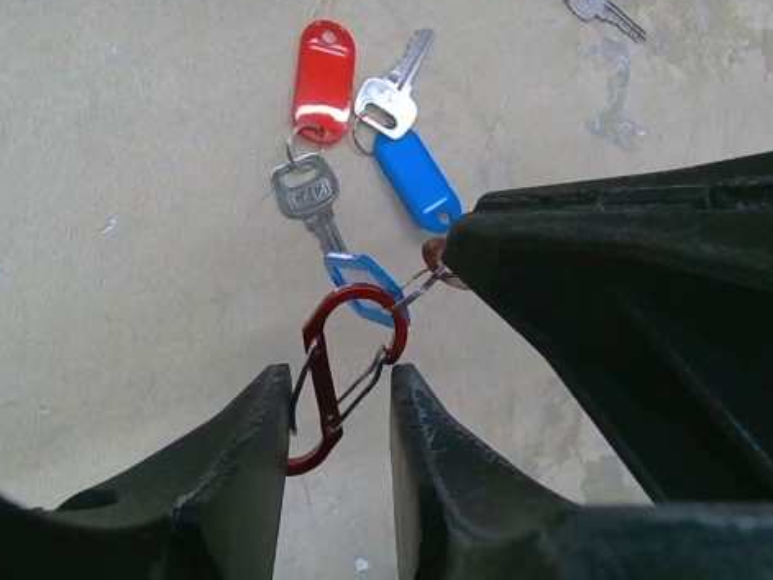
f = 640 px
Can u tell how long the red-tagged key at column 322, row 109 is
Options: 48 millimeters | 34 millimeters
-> 48 millimeters
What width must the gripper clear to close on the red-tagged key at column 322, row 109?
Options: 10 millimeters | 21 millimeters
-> 21 millimeters
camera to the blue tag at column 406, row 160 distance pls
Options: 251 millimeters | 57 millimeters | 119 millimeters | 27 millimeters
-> 251 millimeters
